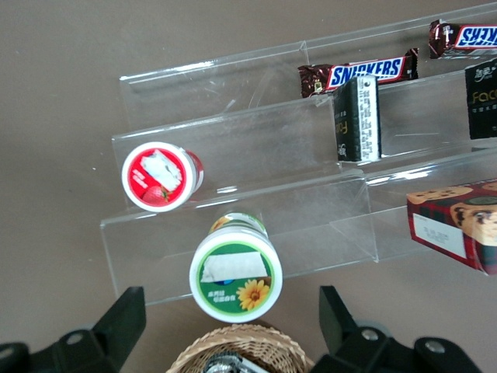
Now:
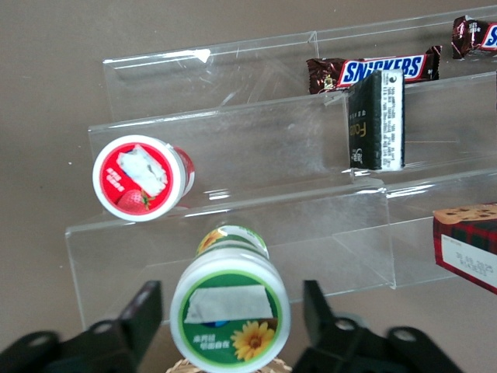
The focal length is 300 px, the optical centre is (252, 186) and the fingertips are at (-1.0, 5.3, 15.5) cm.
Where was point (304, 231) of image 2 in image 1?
[297, 216]
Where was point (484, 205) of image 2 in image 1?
[450, 187]
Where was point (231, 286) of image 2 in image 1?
[235, 253]
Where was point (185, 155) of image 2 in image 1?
[195, 157]
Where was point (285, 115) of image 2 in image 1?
[279, 118]
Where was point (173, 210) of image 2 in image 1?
[187, 203]
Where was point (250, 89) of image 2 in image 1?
[249, 95]
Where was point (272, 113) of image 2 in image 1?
[268, 117]
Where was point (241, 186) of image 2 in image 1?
[244, 181]
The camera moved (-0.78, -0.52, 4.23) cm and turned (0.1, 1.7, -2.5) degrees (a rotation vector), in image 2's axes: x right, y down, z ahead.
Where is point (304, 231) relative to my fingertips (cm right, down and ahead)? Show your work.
Same point in image 1: (297, 216)
Lens distortion: small
With the camera's turn undone = (297, 216) rotated by (-0.1, -1.7, 2.5) degrees = (287, 218)
Disparity in x = 287 - 304 = -17 px
Pixels from centre = 287 - 252 = 35 px
Depth = (focal length · move right - pixels from centre · move ahead) / disparity = (300 · (-0.78) - 35 · 4.23) / (-17) = (-234 - 148.05) / (-17) = -382.05 / (-17) = 22.5 cm
Right of the camera = (x - centre x) · depth / focal length = (304 - 252) · 22.5 / 300 = 3.9 cm
Down from the camera = (y - centre y) · depth / focal length = (231 - 186) · 22.5 / 300 = 3.4 cm
Offset = (right, down, depth) - fingertips = (3.9, 3.4, 22.5) - (-1.0, 5.3, 15.5) = (4.9, -1.9, 7.0) cm
Between the fingers? no
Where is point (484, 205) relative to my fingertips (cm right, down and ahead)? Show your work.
Same point in image 1: (450, 187)
Lens distortion: small
With the camera's turn undone = (450, 187) rotated by (-0.1, -1.7, 2.5) degrees = (437, 196)
Disparity in x = 437 - 484 = -47 px
Pixels from centre = 437 - 252 = 185 px
Depth = (focal length · move right - pixels from centre · move ahead) / disparity = (300 · (-0.78) - 185 · 4.23) / (-47) = (-234 - 782.55) / (-47) = -1016.55 / (-47) = 21.6 cm
Right of the camera ≈ 17.0 cm
Down from the camera ≈ 1.4 cm
Offset = (right, down, depth) - fingertips = (17.0, 1.4, 21.6) - (-1.0, 5.3, 15.5) = (18.0, -3.9, 6.1) cm
Between the fingers? no
